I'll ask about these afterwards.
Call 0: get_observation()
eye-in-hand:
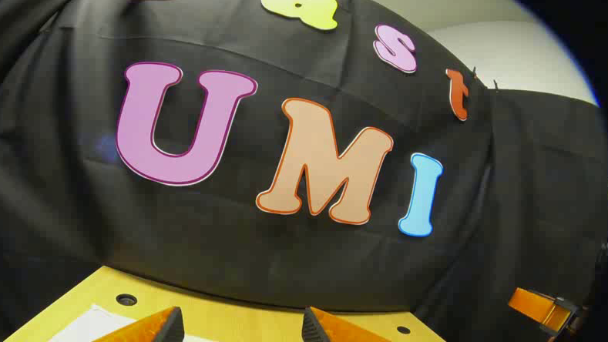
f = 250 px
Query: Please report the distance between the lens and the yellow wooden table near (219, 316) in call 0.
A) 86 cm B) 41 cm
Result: B
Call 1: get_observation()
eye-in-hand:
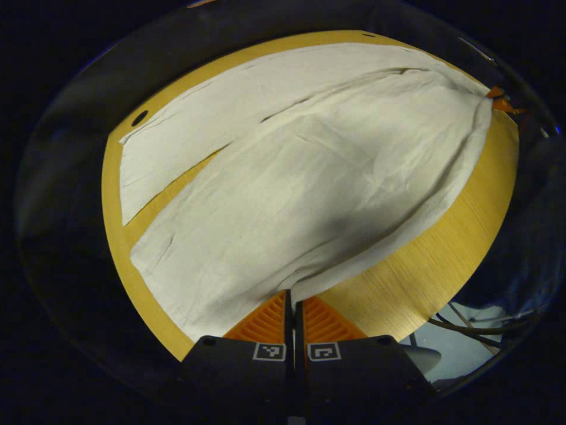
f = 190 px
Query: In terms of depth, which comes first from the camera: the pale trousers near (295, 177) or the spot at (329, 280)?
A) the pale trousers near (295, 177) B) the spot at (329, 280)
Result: B
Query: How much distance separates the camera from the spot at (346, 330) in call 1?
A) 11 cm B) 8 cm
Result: B
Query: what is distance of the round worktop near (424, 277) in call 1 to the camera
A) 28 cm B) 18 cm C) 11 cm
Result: C
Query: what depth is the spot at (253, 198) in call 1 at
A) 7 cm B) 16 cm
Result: B
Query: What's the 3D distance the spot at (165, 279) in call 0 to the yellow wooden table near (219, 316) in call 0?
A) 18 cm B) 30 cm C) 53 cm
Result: A
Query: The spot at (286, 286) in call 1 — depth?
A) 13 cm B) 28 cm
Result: A
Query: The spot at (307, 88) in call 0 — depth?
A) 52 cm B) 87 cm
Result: A
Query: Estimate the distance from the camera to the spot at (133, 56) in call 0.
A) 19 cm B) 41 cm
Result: B
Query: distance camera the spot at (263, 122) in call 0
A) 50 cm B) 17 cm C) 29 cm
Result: A
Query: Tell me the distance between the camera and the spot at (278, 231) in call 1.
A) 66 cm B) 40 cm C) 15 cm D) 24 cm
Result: C
